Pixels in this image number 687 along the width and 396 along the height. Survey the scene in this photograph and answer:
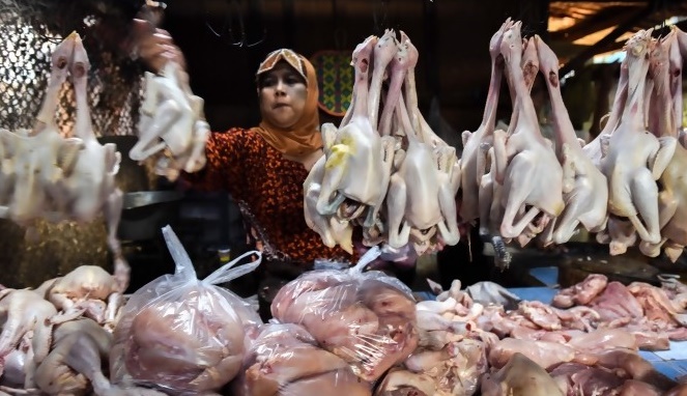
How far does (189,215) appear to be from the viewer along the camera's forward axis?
7.77ft

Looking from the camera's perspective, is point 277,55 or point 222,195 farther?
point 222,195

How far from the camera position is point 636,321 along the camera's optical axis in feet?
7.13

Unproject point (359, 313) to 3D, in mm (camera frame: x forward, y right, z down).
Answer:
(1378, 37, 277)

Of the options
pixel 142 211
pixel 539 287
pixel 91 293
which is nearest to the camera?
pixel 91 293

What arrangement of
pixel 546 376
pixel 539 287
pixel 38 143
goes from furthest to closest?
1. pixel 539 287
2. pixel 546 376
3. pixel 38 143

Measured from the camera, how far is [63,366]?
1.30m

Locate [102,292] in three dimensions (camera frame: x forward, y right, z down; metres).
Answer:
(1.87, -0.79, 0.31)

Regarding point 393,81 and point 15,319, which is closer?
point 393,81

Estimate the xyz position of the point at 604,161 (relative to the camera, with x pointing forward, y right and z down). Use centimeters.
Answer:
(135, 61, -9)

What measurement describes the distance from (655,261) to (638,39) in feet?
6.07

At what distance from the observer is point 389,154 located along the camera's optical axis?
4.03 feet

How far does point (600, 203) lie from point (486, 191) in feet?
0.81

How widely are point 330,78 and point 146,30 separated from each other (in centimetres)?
131

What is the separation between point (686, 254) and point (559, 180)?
1.95 meters

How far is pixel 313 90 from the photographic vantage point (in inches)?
80.3

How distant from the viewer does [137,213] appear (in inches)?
89.7

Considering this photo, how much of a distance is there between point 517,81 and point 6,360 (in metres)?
1.47

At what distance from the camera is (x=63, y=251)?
2289 millimetres

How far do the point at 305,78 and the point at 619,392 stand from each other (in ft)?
4.40

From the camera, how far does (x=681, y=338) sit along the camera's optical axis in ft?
6.86

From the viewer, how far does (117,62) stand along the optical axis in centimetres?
189

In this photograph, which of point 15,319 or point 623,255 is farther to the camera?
point 623,255
